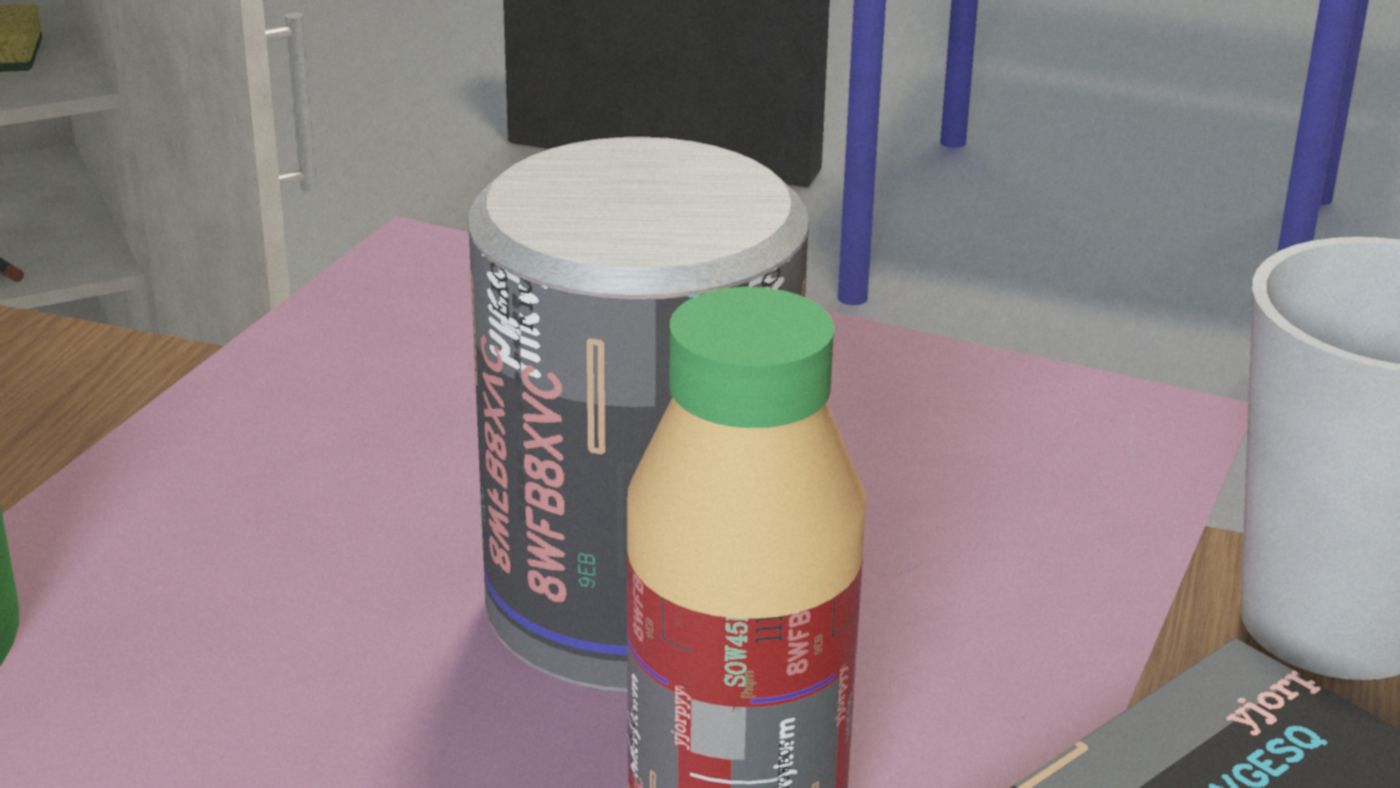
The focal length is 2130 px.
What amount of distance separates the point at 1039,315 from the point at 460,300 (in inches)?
52.65

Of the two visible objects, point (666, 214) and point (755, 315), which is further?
point (666, 214)

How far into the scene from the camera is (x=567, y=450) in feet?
1.491

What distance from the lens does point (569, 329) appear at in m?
0.439

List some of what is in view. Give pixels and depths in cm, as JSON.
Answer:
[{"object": "bottle", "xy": [744, 556], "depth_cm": 38.8}]

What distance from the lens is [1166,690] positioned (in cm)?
45.6

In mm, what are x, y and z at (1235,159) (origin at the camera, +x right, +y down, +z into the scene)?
(563, -247, 2240)

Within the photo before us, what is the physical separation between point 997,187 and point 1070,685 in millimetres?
1713

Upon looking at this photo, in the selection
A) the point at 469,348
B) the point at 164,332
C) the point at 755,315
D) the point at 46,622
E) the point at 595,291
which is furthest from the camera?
the point at 164,332

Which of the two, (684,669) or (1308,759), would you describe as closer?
(684,669)

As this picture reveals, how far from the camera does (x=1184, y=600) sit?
0.525 meters

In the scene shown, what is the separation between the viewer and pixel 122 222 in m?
1.679

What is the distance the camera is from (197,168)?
4.772 feet

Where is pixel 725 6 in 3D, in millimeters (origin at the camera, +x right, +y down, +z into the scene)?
(25, -381, 2091)

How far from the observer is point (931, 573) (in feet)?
1.748

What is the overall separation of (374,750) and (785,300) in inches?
5.90

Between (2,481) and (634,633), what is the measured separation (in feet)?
0.751

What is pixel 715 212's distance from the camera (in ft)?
1.498
